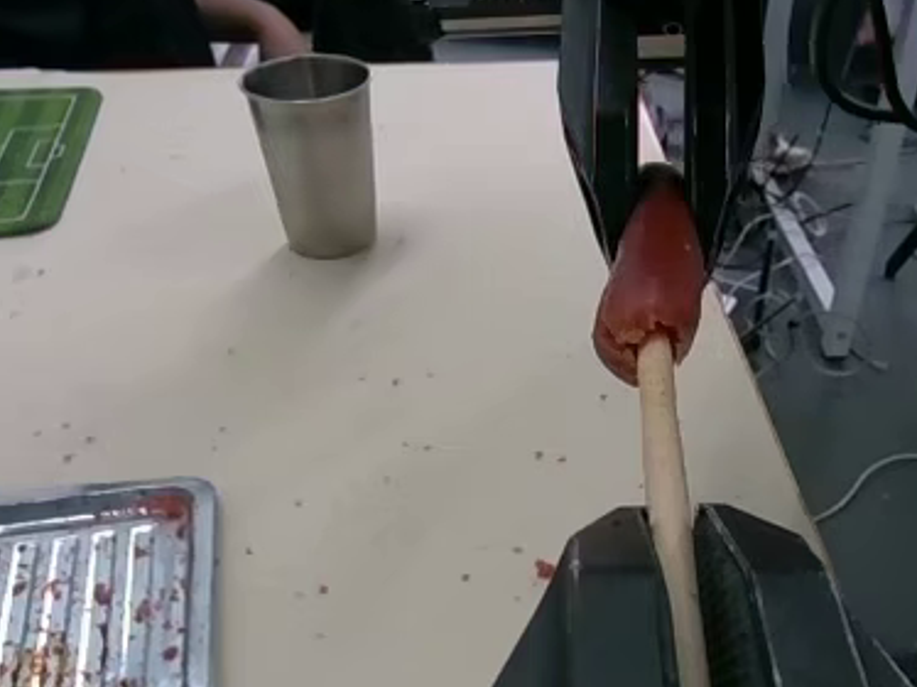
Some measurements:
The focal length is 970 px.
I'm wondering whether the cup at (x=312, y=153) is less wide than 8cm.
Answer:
Yes
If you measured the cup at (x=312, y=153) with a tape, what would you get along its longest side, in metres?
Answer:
About 0.10m
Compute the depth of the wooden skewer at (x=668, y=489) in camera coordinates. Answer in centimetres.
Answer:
About 10cm
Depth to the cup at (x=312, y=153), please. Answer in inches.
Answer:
About 18in
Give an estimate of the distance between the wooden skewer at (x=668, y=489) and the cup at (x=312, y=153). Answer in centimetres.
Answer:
About 42cm
